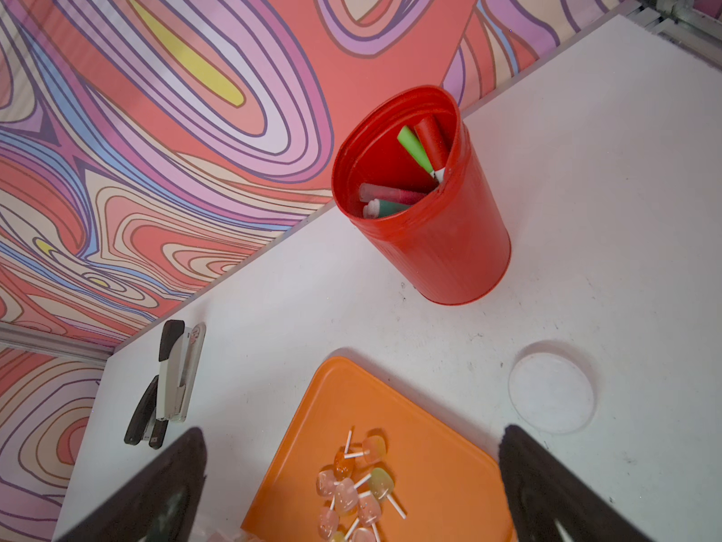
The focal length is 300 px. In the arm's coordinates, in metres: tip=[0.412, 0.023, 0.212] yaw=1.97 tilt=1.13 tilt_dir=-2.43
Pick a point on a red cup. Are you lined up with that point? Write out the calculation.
Red cup: pixel (446, 243)
Where the gripper would land if lowered vertically: (495, 468)
Error right in the image ≈ 0.017 m, ignoring height (the point only appears left of the landing spot because of the viewpoint)
Error up in the image ≈ 0.127 m
Image right, in the arm's axes = (cos(yaw), sin(yaw)) = (cos(1.97), sin(1.97)) = (-0.389, 0.921)
Image up, in the arm's axes = (-sin(yaw), cos(yaw)) = (-0.921, -0.389)
Move = error right · image right + error up · image up = 0.017 · (-0.389, 0.921) + 0.127 · (-0.921, -0.389) = (-0.124, -0.034) m
New position = tip + move = (0.412, 0.023) + (-0.124, -0.034) = (0.288, -0.011) m
Distance to move = √((-0.124)² + (-0.034)²) = 0.129 m
Lined up (within 0.02 m)? 0.129 ≥ 0.02, so no
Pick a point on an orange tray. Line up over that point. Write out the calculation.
Orange tray: pixel (449, 493)
Where the gripper would land if lowered vertically: (495, 468)
Error right in the image ≈ -0.038 m
Error up in the image ≈ -0.016 m
Image right, in the arm's axes = (cos(yaw), sin(yaw)) = (cos(1.97), sin(1.97)) = (-0.389, 0.921)
Image up, in the arm's axes = (-sin(yaw), cos(yaw)) = (-0.921, -0.389)
Move = error right · image right + error up · image up = -0.038 · (-0.389, 0.921) + (-0.016) · (-0.921, -0.389) = (0.030, -0.029) m
New position = tip + move = (0.412, 0.023) + (0.030, -0.029) = (0.442, -0.006) m
Distance to move = √(0.030² + (-0.029)²) = 0.042 m
Lined up already (within 0.02 m)? 0.042 ≥ 0.02, so no
